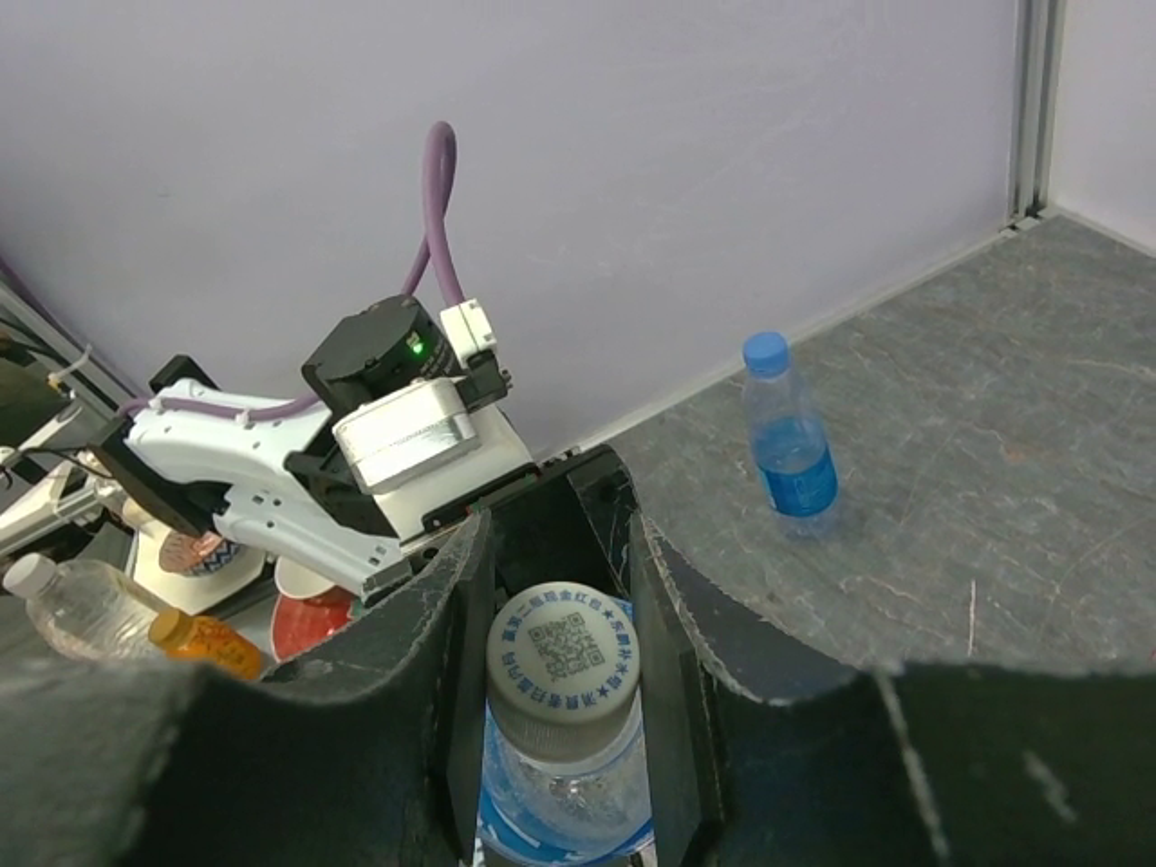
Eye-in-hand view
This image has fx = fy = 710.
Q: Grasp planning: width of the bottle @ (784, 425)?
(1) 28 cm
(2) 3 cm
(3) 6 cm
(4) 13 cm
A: 3
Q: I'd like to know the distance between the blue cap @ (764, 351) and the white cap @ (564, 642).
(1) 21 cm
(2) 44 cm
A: 2
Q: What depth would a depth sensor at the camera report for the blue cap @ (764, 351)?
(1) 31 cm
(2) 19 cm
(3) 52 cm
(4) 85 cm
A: 3
